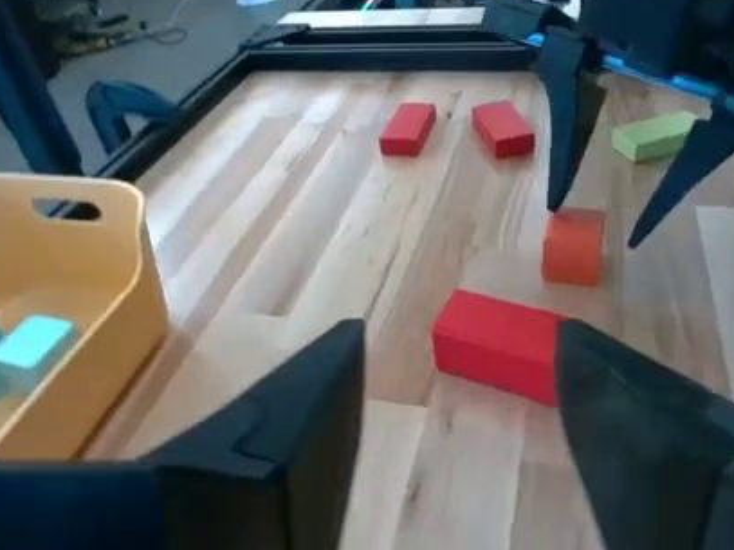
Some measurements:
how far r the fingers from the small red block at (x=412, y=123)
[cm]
It's 36.5 centimetres.
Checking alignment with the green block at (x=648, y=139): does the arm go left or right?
Pretty sure it's right.
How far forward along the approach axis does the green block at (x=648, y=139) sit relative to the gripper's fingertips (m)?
That'd be 0.309 metres.
